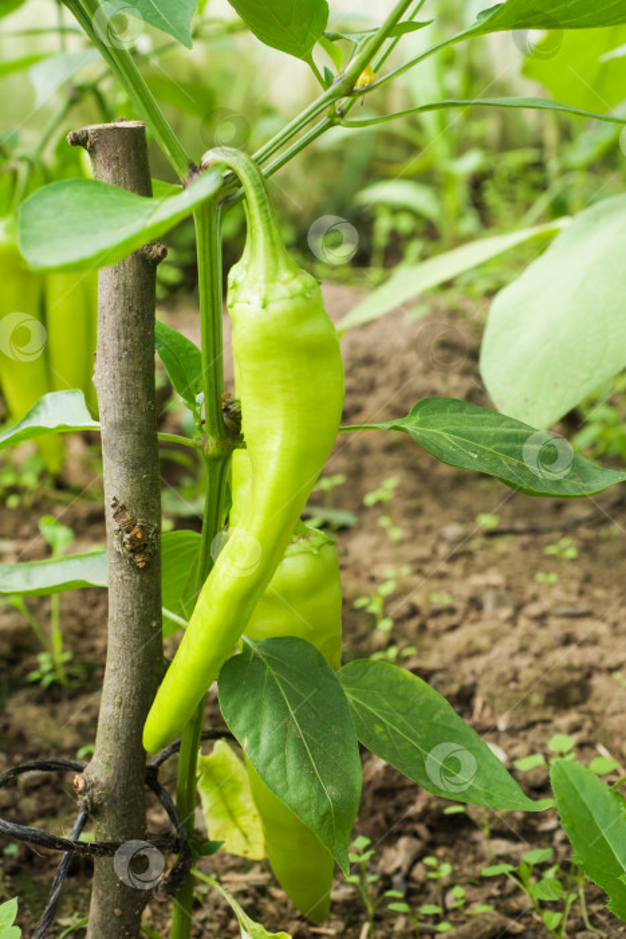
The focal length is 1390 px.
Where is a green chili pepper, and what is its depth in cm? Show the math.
Pixel: (272, 439)
Edges: (170, 739), (251, 160)
Apparent size = √((251 - 170)² + (739 - 160)²) = 585 px
Physical size ≈ 17.1 cm
Depth = focal length · physical size / apparent size = 1390 · 17.1 / 585 = 40.6 cm
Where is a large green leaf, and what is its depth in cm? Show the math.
Pixel: (295, 733)
Edges: (247, 639), (346, 869)
Apparent size = √((346 - 247)² + (869 - 639)²) = 250 px
Physical size ≈ 7.9 cm
Depth = focal length · physical size / apparent size = 1390 · 7.9 / 250 = 43.9 cm
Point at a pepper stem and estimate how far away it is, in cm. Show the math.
Pixel: (258, 216)
Edges: (228, 146), (278, 278)
Apparent size = √((278 - 228)² + (278 - 146)²) = 141 px
Physical size ≈ 4.0 cm
Depth = focal length · physical size / apparent size = 1390 · 4.0 / 141 = 39.4 cm
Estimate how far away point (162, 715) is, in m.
0.443
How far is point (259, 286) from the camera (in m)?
0.393
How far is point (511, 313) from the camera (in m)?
0.642
